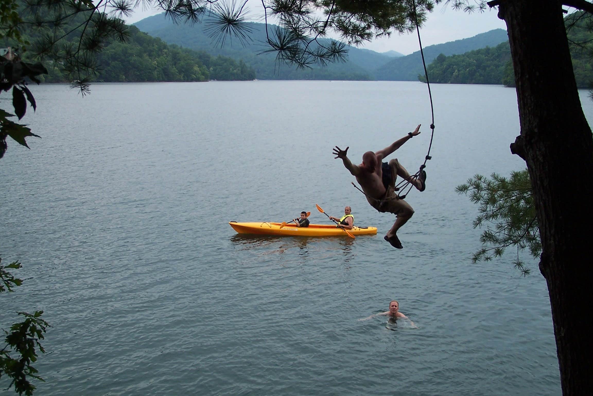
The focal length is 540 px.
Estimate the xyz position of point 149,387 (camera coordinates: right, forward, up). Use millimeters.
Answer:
(-3116, 11359, -3999)

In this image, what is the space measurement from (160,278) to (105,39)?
11562mm

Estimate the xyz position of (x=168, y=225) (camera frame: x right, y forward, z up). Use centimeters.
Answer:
(-531, 2228, -116)

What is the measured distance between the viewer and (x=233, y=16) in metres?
5.84

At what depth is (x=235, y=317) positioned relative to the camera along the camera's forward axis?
47.4 feet

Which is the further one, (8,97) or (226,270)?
(8,97)

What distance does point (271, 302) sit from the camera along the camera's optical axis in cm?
1541

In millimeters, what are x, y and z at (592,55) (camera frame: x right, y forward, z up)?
(3522, 6379, 1695)

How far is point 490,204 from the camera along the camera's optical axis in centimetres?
1092

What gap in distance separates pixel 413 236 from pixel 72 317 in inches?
512

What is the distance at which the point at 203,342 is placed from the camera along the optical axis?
13195mm

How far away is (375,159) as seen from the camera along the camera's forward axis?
6.36 metres

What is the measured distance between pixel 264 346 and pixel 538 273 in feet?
32.6

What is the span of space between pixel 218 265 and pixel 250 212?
20.2ft

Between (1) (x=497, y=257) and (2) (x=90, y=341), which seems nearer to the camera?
(2) (x=90, y=341)

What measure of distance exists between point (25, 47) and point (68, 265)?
16477mm

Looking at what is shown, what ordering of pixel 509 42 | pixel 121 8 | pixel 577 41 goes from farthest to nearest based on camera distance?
pixel 577 41
pixel 121 8
pixel 509 42

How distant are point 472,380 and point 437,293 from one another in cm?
440

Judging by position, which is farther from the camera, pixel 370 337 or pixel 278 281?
pixel 278 281

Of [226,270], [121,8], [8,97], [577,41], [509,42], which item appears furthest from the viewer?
[8,97]

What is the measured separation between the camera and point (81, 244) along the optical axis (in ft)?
64.7

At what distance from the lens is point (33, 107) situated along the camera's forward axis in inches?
74.2

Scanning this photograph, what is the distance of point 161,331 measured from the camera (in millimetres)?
13617
